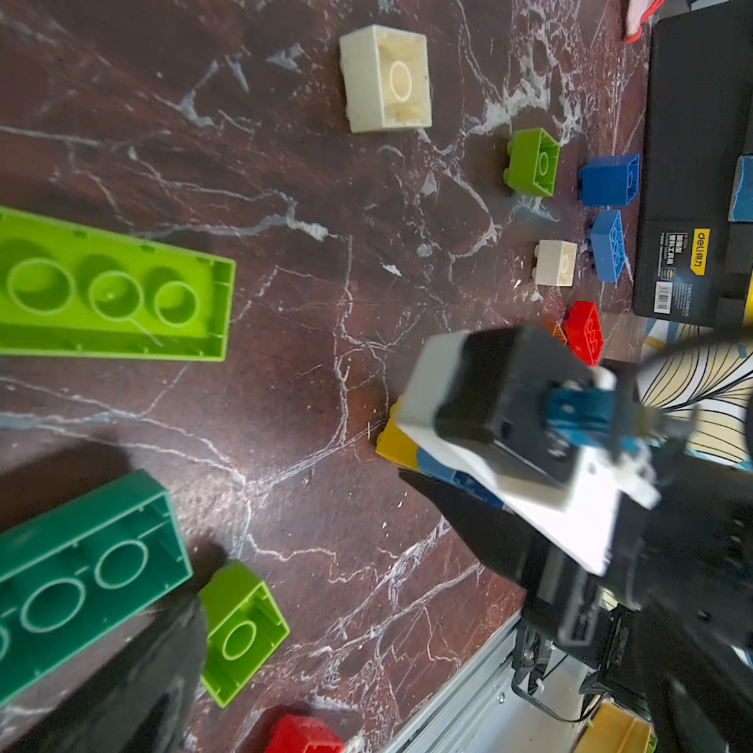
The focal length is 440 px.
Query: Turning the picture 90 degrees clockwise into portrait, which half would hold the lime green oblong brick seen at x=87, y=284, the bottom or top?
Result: top
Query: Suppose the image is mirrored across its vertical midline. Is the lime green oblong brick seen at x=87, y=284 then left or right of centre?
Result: right
